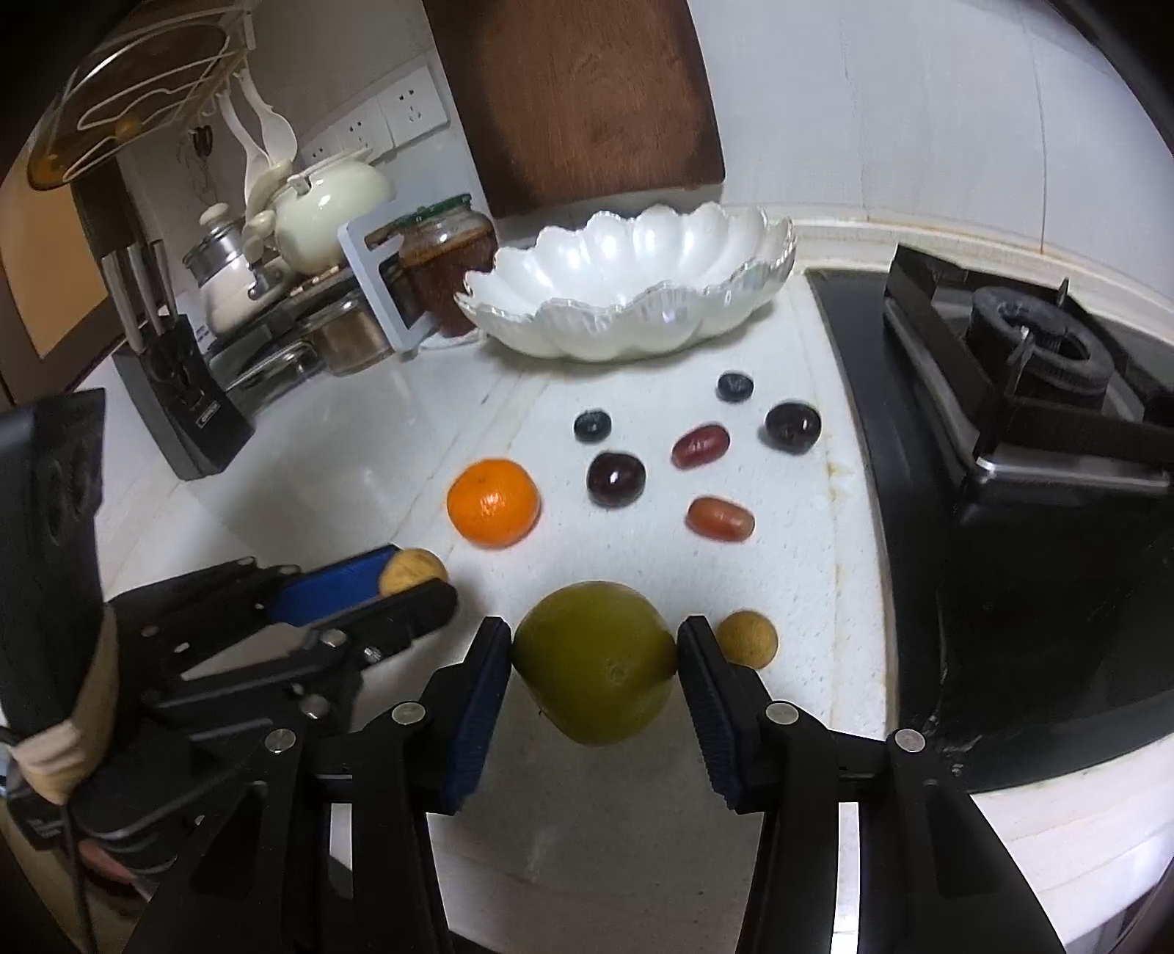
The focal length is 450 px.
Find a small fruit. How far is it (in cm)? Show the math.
Position in the image: (495, 501)
Edge pixels: (462, 535), (526, 472)
Apparent size = √((526 - 462)² + (535 - 472)²) = 90 px
Physical size ≈ 4.3 cm
Depth = focal length × physical size / apparent size = 450 × 4.3 / 90 = 21.5 cm
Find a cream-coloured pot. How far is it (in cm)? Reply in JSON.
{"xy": [303, 216], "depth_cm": 34.2}
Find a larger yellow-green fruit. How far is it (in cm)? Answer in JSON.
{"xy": [593, 650], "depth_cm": 9.5}
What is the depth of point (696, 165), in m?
0.34
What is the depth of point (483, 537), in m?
0.21
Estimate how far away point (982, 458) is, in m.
0.16
